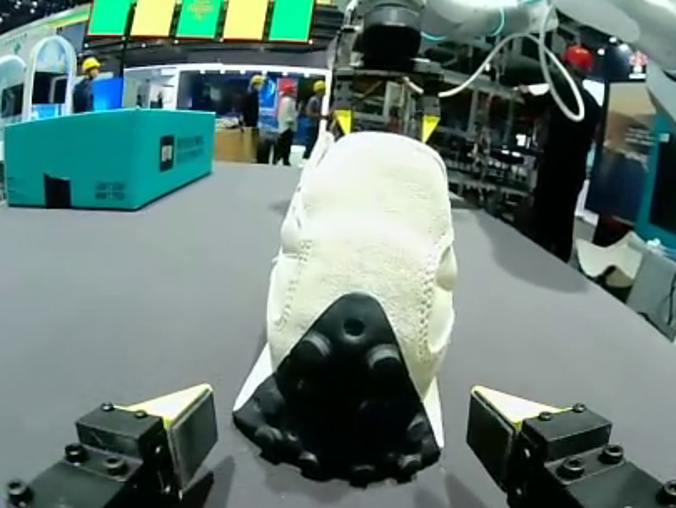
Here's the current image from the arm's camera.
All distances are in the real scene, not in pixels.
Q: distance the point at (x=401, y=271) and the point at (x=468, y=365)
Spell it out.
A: fourteen centimetres
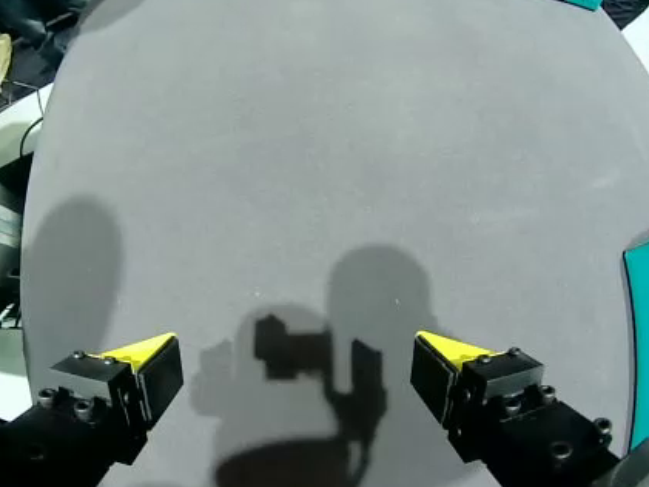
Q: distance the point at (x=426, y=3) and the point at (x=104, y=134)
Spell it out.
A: thirty-nine centimetres
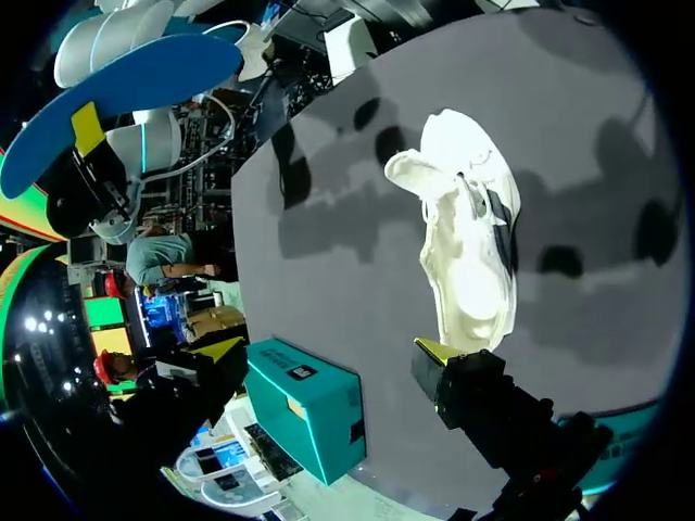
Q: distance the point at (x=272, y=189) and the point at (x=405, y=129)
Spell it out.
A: forty-two centimetres
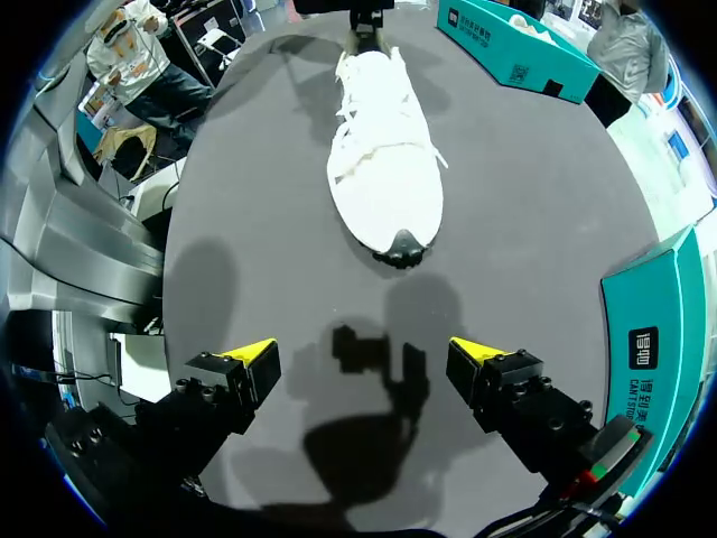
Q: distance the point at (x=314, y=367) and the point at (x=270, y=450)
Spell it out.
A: twelve centimetres
